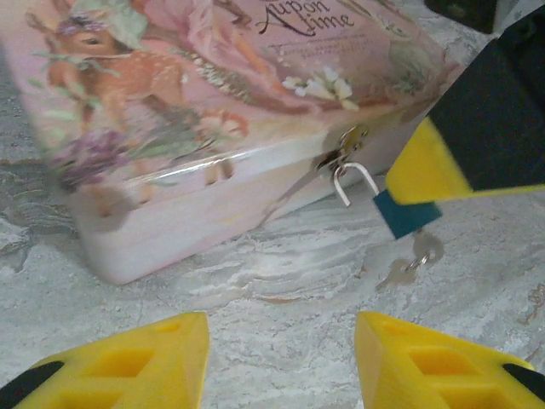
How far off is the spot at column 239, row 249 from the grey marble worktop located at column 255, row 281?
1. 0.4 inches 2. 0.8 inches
2.
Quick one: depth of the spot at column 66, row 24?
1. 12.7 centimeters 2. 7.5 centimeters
1.
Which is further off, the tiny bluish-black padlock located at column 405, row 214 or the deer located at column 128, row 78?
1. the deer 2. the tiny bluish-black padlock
2.
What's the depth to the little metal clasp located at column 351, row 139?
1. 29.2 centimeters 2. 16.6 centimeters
2.
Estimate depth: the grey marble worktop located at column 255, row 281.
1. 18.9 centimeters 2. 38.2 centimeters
1.
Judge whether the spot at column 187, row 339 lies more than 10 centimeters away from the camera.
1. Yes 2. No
2.
